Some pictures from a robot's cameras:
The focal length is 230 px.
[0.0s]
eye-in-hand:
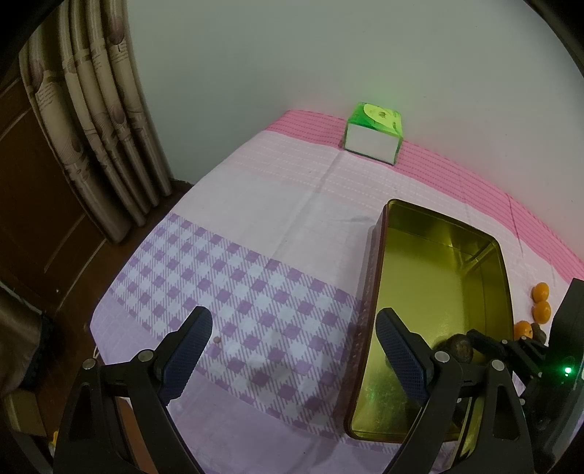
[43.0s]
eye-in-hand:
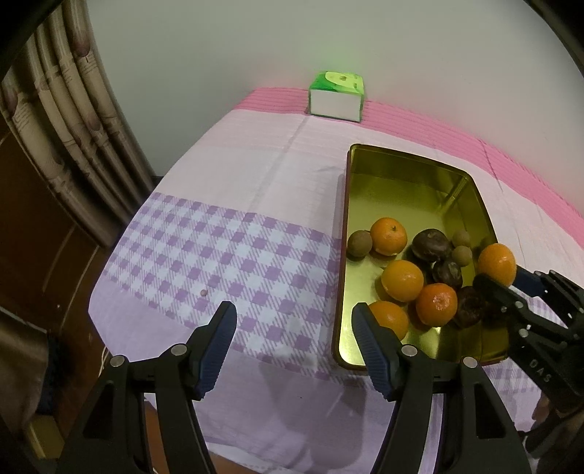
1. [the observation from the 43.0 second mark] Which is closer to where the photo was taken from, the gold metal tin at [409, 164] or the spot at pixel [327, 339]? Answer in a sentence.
The closer one is the spot at pixel [327, 339].
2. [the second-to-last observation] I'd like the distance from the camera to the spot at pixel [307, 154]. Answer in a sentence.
The camera is 13.7 in from the spot at pixel [307, 154].
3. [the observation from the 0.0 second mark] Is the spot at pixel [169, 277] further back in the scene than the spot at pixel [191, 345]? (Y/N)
Y
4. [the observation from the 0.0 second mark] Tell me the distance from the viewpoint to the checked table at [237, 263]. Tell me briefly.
Approximately 9.1 in.
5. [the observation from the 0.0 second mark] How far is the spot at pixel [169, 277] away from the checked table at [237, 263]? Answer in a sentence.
It's about 3.2 in.
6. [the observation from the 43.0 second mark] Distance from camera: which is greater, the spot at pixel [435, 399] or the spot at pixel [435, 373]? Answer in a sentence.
The spot at pixel [435, 399], it's more distant.
